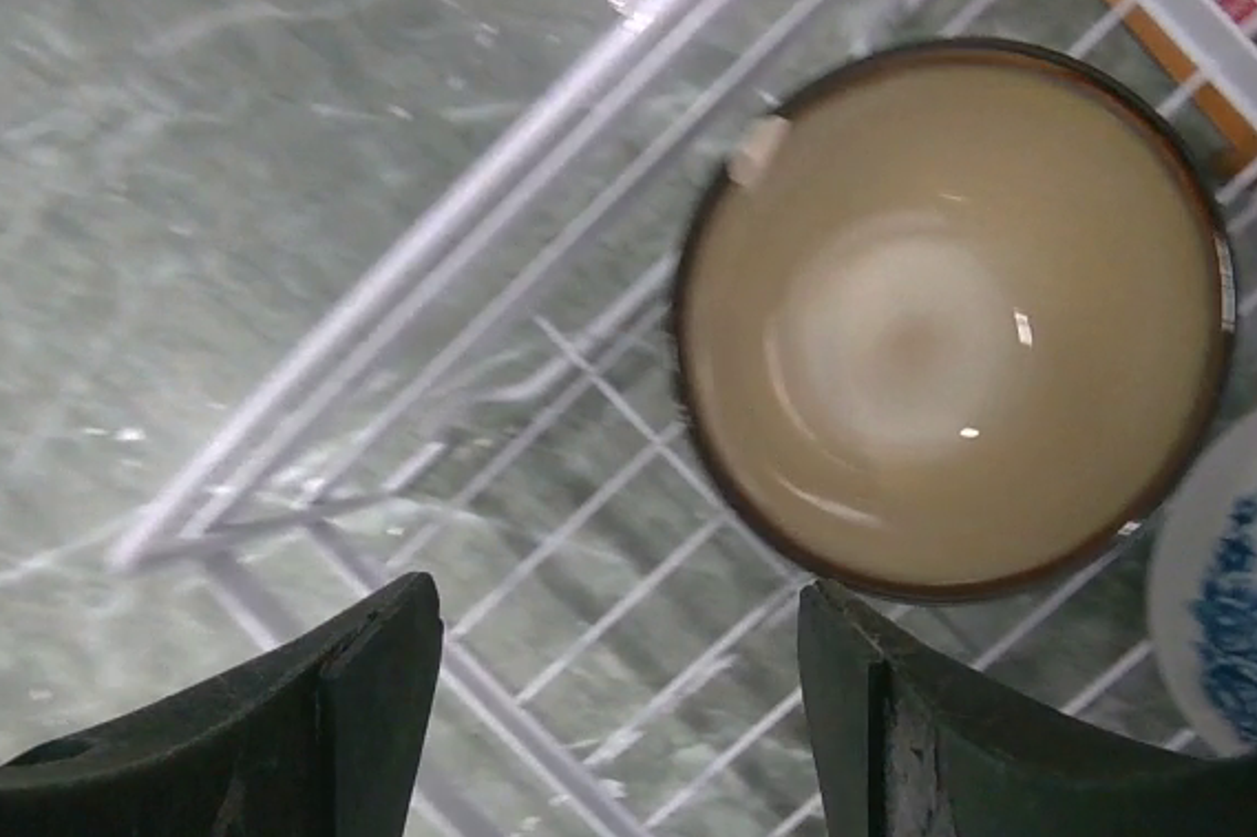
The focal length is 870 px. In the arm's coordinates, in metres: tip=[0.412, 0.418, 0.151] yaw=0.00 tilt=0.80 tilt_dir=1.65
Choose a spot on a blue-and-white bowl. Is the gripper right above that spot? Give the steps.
Blue-and-white bowl: at (1244, 570)
Spot straight below the gripper: (674, 501)
Gap right in the image ≈ 0.141 m
Gap up in the image ≈ -0.008 m
Image right, in the arm's axes = (cos(yaw), sin(yaw)) = (cos(0.00), sin(0.00)) = (1.000, 0.000)
Image up, in the arm's axes = (-sin(yaw), cos(yaw)) = (0.000, 1.000)
Move = gap right * image right + gap up * image up = 0.141 * (1.000, 0.000) + (-0.008) * (0.000, 1.000) = (0.141, -0.008) m
Target = tip + move = (0.412, 0.418) + (0.141, -0.008) = (0.553, 0.410) m
Distance to move = sqrt(0.141^2 + (-0.008)^2) = 0.141 m
Lined up (within 0.02 m)? 0.141 >= 0.02, so no
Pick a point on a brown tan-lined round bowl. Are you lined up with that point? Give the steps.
Brown tan-lined round bowl: at (955, 283)
Spot straight below the gripper: (674, 501)
Gap right in the image ≈ 0.067 m
Gap up in the image ≈ 0.058 m
Image right, in the arm's axes = (cos(yaw), sin(yaw)) = (cos(0.00), sin(0.00)) = (1.000, 0.000)
Image up, in the arm's axes = (-sin(yaw), cos(yaw)) = (0.000, 1.000)
Move = gap right * image right + gap up * image up = 0.067 * (1.000, 0.000) + 0.058 * (0.000, 1.000) = (0.067, 0.058) m
Target = tip + move = (0.412, 0.418) + (0.067, 0.058) = (0.479, 0.476) m
Distance to move = sqrt(0.067^2 + 0.058^2) = 0.089 m
Lined up (within 0.02 m)? 0.089 >= 0.02, so no
